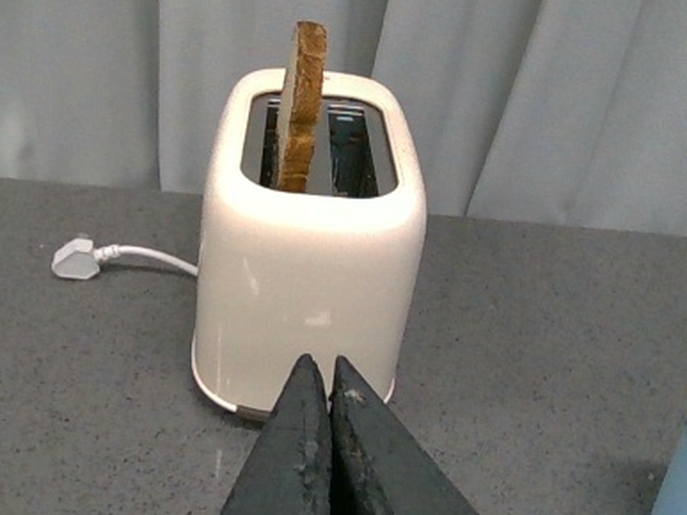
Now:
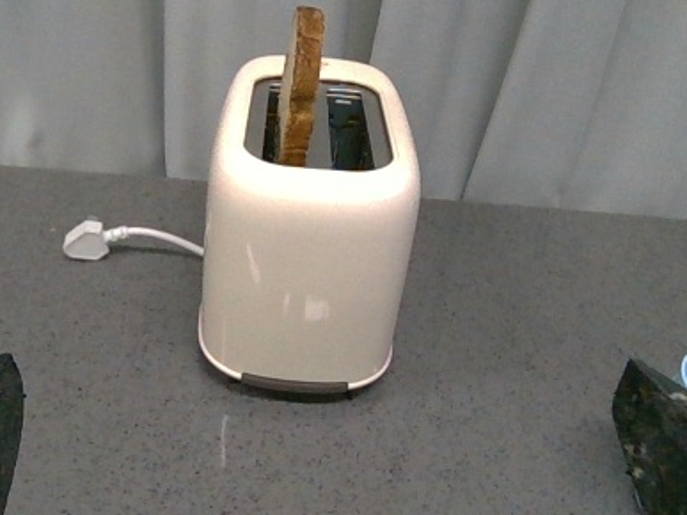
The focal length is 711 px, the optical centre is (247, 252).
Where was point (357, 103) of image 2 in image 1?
[360, 120]
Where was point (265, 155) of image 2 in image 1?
[263, 176]
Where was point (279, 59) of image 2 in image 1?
[278, 73]
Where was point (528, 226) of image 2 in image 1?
[533, 244]
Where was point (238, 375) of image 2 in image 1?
[233, 407]
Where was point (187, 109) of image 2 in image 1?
[182, 120]
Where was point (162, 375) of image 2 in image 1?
[153, 405]
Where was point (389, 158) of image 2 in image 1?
[394, 183]
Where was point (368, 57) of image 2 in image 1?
[371, 68]
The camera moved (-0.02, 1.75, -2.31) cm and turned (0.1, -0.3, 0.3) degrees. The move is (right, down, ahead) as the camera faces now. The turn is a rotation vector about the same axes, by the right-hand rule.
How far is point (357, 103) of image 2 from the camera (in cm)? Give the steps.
Match in image 1: (360, 120)
Lens distortion: small
Without the rotation = (360, 120) rotated by (-0.1, 0.3, -0.3) degrees = (363, 121)
Parallax in y = 121 - 103 = 18 px
Pixels from centre = 121 - 252 = -131 px
Depth = (focal length * move down - pixels from centre * move ahead) / parallax = (711 * 1.75 - (-131) * (-2.31)) / 18 = (1244.25 - 302.61) / 18 = 941.64 / 18 = 52.3 cm
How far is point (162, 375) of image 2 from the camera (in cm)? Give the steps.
Match in image 1: (153, 405)
Lens distortion: small
Without the rotation = (153, 405) rotated by (-0.1, 0.3, -0.3) degrees = (158, 407)
Parallax in y = 407 - 375 = 32 px
Pixels from centre = 407 - 252 = 155 px
Depth = (focal length * move down - pixels from centre * move ahead) / parallax = (711 * 1.75 - 155 * (-2.31)) / 32 = (1244.25 - (-358.05)) / 32 = 1602.3 / 32 = 50.1 cm
